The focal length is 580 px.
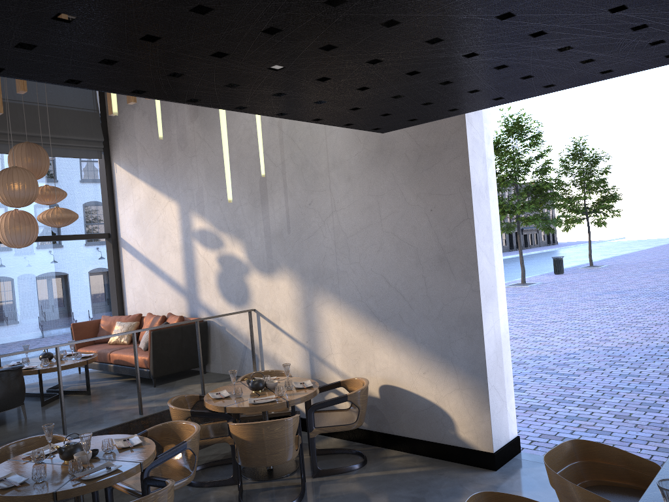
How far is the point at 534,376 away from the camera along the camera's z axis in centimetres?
838

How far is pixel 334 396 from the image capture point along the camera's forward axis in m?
6.27

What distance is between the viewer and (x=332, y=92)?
864 millimetres

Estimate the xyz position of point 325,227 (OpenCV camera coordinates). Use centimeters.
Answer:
(-10, -26, 620)

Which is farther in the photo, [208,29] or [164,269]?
[164,269]

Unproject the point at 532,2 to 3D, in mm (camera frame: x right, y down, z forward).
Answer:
(200, -251, 587)

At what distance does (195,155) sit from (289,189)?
183cm

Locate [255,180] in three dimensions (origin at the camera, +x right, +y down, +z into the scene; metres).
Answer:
(-0.94, -0.84, 6.89)

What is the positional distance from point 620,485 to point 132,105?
7968 millimetres

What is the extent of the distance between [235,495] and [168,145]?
4.89m

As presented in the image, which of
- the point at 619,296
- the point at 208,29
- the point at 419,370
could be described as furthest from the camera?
the point at 619,296

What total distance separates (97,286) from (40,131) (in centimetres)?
243

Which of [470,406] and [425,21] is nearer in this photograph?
[425,21]

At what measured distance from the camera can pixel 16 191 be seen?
21.6 feet

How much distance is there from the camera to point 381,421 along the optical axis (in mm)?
5861

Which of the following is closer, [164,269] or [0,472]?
[0,472]

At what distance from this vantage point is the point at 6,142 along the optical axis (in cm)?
797

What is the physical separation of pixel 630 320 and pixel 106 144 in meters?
10.9

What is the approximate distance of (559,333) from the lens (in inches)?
457

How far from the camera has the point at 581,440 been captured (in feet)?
9.20

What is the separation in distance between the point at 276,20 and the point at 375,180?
519cm

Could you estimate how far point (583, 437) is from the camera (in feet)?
19.0

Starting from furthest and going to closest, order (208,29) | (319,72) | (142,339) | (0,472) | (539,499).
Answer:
1. (142,339)
2. (539,499)
3. (0,472)
4. (319,72)
5. (208,29)
